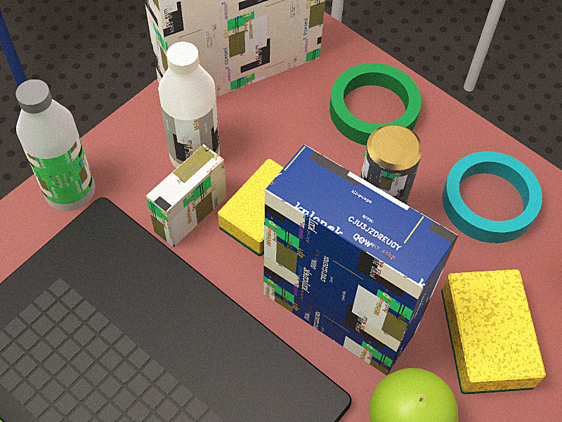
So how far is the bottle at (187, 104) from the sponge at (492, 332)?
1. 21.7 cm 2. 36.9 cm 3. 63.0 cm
2
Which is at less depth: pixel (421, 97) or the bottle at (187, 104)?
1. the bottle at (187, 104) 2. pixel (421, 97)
1
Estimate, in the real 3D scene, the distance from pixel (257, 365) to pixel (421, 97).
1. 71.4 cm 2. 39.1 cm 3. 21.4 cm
2
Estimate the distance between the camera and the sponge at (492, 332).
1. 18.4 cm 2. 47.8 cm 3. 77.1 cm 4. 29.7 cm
3
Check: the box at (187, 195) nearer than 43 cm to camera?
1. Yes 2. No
2
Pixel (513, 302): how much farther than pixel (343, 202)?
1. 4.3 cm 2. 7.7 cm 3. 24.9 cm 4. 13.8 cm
4
